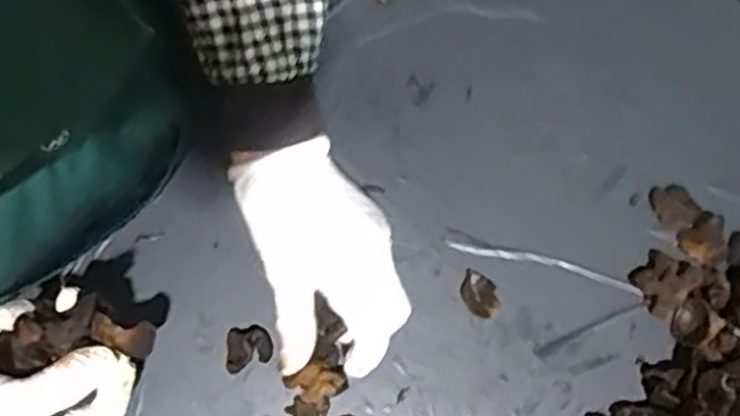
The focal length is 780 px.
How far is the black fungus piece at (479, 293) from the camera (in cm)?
51.3
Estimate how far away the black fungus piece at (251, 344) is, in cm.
50.2
